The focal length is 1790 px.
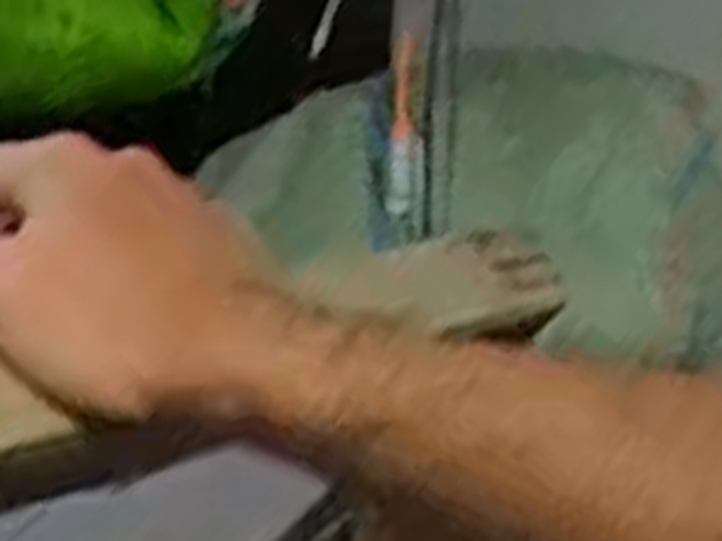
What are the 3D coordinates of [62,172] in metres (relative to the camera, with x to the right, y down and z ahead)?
(-0.086, -0.028, 0.510)

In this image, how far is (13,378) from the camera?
48.9 cm

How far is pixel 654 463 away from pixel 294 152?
1330 mm

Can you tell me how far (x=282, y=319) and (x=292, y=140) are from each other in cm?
125.1

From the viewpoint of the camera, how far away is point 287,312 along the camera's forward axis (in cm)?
48.3

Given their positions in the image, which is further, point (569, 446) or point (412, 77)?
point (412, 77)

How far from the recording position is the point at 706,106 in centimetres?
175.2

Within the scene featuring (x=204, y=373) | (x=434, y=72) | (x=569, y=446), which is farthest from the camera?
(x=434, y=72)

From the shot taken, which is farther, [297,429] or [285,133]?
[285,133]

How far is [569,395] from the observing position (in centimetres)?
43.3

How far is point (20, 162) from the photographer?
0.526 meters

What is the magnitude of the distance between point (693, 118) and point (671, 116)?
31 millimetres

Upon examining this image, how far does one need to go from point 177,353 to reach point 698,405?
5.47 inches

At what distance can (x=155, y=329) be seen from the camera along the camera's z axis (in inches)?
18.98

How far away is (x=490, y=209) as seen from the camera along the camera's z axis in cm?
171.9

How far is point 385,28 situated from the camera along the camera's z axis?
1.671m

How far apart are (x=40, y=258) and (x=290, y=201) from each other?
49.26 inches

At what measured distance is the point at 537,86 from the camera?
1.668m

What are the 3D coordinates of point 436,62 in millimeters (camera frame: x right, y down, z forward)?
(69, -189, 1630)

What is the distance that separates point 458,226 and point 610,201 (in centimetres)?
16.2

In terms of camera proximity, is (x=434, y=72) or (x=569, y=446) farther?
(x=434, y=72)

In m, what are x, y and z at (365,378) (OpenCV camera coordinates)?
(0.001, 0.027, 0.454)

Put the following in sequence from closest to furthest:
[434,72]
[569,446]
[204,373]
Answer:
1. [569,446]
2. [204,373]
3. [434,72]
